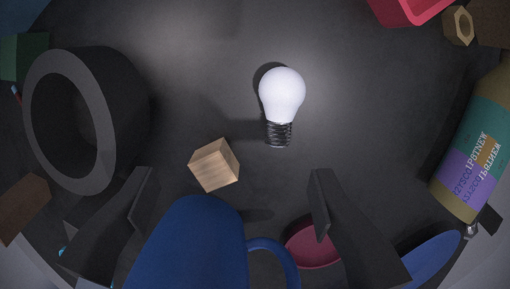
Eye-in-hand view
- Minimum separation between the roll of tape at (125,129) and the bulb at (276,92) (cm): 8.1 cm
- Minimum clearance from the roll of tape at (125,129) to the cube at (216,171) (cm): 4.1 cm
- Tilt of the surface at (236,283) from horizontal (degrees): 88 degrees
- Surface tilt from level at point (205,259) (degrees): 87 degrees
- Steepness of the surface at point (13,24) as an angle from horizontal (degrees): 90 degrees
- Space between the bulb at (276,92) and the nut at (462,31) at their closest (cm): 14.8 cm
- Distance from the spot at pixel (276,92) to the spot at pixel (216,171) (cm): 6.3 cm
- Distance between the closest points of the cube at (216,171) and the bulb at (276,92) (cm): 2.7 cm
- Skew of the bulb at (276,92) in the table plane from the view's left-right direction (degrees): 87 degrees
